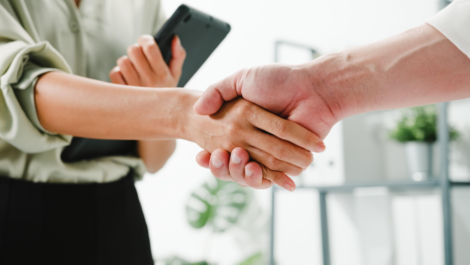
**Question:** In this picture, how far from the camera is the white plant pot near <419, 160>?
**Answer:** 1058 mm, roughly.

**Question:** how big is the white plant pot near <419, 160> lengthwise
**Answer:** I'd guess 115 mm.

